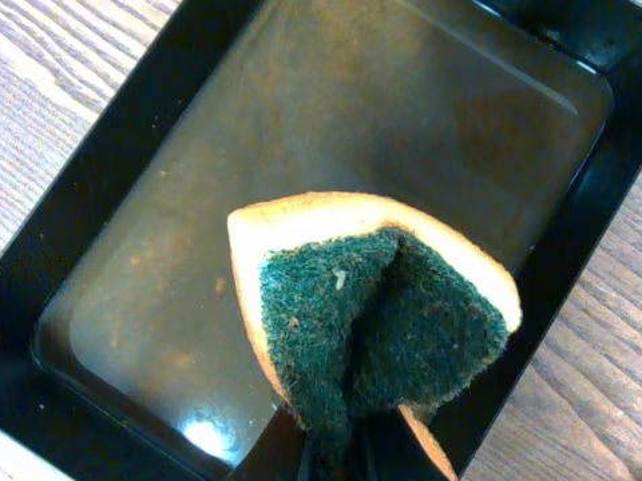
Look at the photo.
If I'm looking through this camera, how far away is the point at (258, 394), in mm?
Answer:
Roughly 195 millimetres.
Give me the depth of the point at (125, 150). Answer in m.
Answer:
Roughly 0.187 metres from the viewpoint.
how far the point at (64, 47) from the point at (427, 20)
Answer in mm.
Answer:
178 millimetres or so.
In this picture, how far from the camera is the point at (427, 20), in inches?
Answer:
Approximately 8.2 inches.
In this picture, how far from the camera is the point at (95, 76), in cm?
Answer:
Depth: 21.4 centimetres.
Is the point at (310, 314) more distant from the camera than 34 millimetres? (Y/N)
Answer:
Y.
